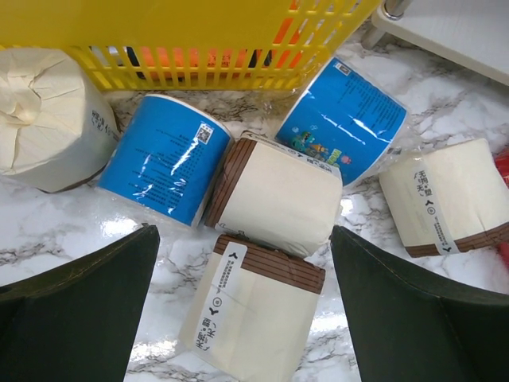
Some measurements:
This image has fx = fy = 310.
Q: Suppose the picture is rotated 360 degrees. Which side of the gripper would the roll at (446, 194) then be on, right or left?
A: right
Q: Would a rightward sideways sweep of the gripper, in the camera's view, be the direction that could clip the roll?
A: yes
